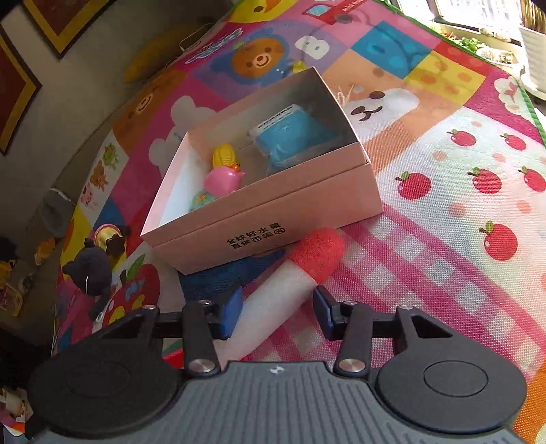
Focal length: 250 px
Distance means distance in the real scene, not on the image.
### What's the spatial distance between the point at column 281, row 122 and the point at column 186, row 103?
8.8 inches

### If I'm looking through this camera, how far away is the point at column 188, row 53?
20.0 inches

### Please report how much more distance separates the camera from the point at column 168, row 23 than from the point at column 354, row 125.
21.4 inches

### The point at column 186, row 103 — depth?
14.7 inches

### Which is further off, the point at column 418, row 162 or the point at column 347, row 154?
the point at column 418, row 162

